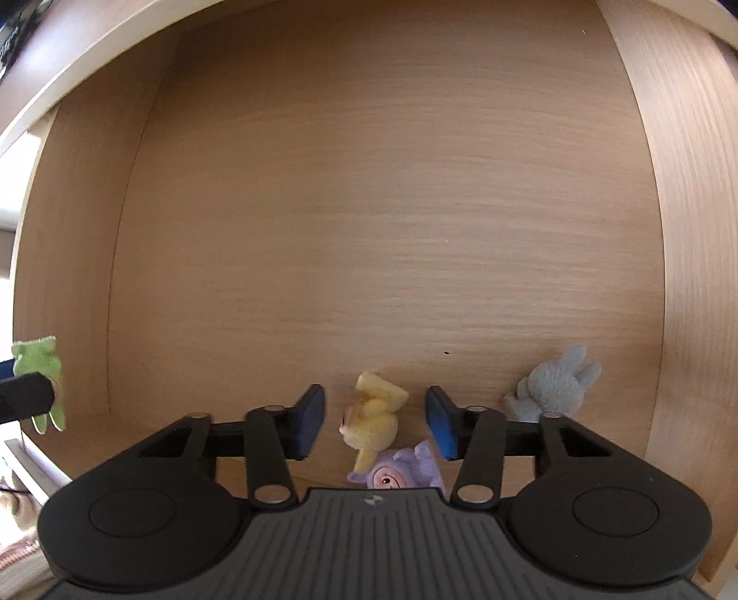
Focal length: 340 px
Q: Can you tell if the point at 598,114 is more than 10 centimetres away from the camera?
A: yes
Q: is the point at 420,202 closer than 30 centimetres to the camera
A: yes
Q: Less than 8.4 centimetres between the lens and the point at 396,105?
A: no
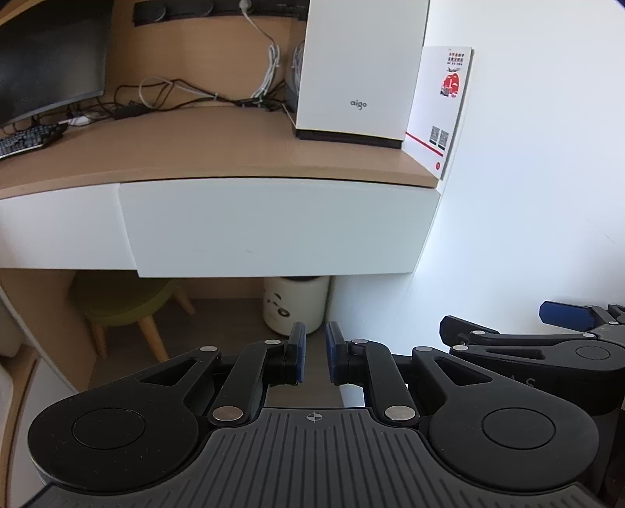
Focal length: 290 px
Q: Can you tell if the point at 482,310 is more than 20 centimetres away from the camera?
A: yes
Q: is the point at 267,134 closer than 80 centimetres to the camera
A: yes
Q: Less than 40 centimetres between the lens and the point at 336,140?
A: no
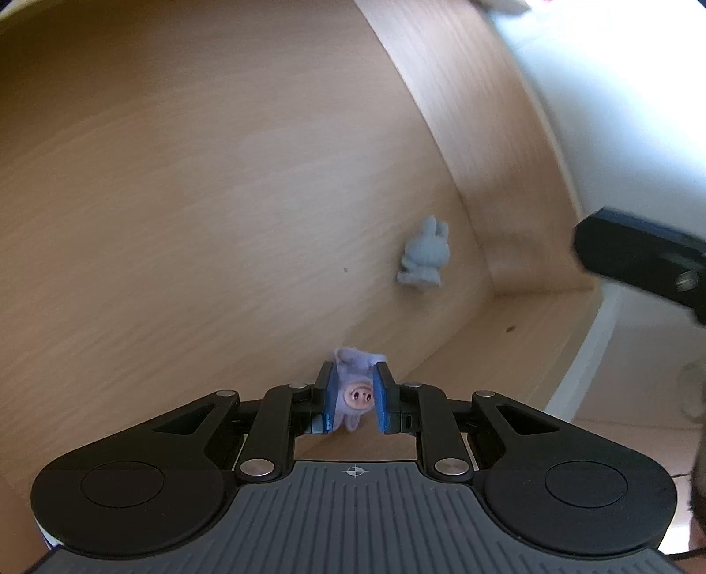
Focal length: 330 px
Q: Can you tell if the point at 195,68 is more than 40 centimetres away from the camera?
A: no
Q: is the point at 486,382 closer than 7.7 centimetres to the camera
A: no
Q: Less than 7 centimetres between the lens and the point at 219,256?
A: no
